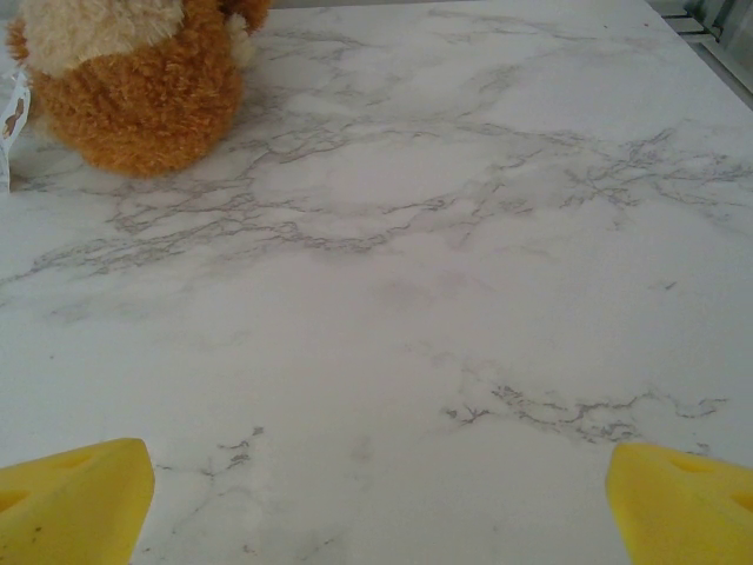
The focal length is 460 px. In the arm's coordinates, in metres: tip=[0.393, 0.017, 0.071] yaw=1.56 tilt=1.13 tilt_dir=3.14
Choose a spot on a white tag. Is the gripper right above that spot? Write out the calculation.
White tag: pixel (19, 105)
Where the gripper would land: (384, 532)
Gap right in the image: about -0.176 m
Gap up in the image: about 0.178 m
Image right, in the arm's axes = (cos(yaw), sin(yaw)) = (cos(1.56), sin(1.56)) = (0.011, 1.000)
Image up, in the arm's axes = (-sin(yaw), cos(yaw)) = (-1.000, 0.011)
Move = gap right * image right + gap up * image up = -0.176 * (0.011, 1.000) + 0.178 * (-1.000, 0.011) = (-0.180, -0.174) m
Goal = tip + move = (0.393, 0.017) + (-0.180, -0.174) = (0.213, -0.157) m
Distance to move = sqrt((-0.180)^2 + (-0.174)^2) = 0.250 m
Lined up (within 0.02 m)? 0.250 >= 0.02, so no
